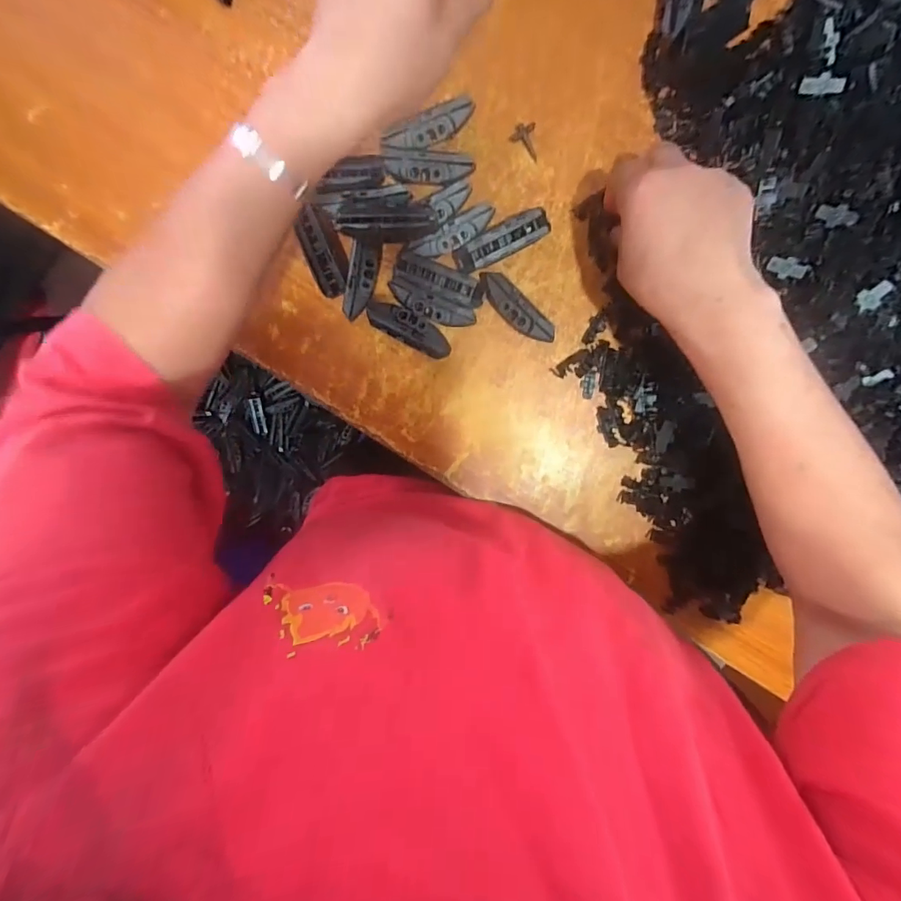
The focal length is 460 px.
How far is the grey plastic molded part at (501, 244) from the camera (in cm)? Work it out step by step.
Opposite edges: (456, 265), (547, 217)
Physical size ≈ 7.9 cm
Size in pixels = sqrt((547 - 456)^2 + (265 - 217)^2) = 103 px
Depth = focal length * physical size / size in pixels = 460 * 7.9 / 103 = 35.3 cm
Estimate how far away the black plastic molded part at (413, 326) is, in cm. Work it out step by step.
Opposite edges: (367, 305), (451, 350)
Physical size ≈ 7.5 cm
Size in pixels = sqrt((451 - 367)^2 + (350 - 305)^2) = 95 px
Depth = focal length * physical size / size in pixels = 460 * 7.5 / 95 = 36.3 cm
